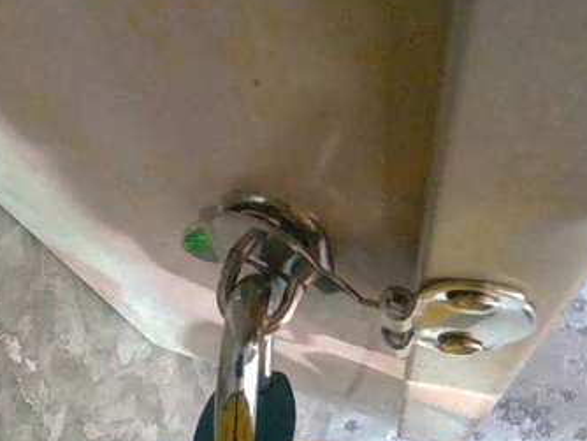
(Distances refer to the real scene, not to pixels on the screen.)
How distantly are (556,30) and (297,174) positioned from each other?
0.115ft

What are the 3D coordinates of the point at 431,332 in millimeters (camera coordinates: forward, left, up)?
(80, -15, -13)

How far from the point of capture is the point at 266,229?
0.254 feet

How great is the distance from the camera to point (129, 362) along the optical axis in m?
0.179

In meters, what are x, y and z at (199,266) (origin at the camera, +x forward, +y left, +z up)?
(0.111, 0.015, -0.007)

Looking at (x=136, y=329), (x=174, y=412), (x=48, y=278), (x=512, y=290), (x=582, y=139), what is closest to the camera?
(x=582, y=139)

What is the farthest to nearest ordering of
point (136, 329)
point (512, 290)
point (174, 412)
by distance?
point (174, 412) → point (136, 329) → point (512, 290)

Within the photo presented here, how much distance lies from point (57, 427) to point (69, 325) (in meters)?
0.025

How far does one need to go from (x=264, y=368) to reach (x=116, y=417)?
4.58 inches

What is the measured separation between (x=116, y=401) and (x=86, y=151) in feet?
0.360

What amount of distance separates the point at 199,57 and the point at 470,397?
0.073 m

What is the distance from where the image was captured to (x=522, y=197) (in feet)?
0.183

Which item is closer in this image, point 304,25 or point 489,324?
point 304,25

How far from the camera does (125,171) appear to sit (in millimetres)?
87

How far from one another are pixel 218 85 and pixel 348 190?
0.018 metres

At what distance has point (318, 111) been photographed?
6.3 centimetres

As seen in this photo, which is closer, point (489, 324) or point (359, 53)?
point (359, 53)

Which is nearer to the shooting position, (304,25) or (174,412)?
(304,25)

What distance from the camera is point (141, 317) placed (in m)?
0.159

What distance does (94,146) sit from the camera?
3.29 inches

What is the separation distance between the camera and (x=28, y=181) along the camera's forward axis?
0.101 meters

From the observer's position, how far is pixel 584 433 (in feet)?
2.073

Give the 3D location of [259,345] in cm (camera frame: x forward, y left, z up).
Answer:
(7.6, 0.4, -1.4)
